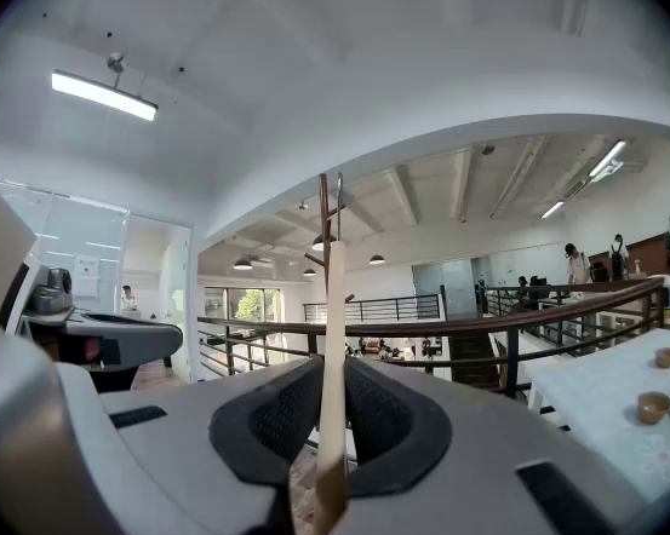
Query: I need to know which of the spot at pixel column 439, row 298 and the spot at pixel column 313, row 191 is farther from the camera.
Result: The spot at pixel column 439, row 298
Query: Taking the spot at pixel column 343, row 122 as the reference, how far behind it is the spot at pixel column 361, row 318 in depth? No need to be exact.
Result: About 5.3 m
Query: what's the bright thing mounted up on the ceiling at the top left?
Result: a long light fixture
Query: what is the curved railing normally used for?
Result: it keeps people from falling over the edge and gives them something to hold onto.
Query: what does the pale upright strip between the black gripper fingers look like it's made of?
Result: it looks like it's made of light-coloured wood.
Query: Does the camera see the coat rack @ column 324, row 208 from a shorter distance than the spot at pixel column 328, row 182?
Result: Yes
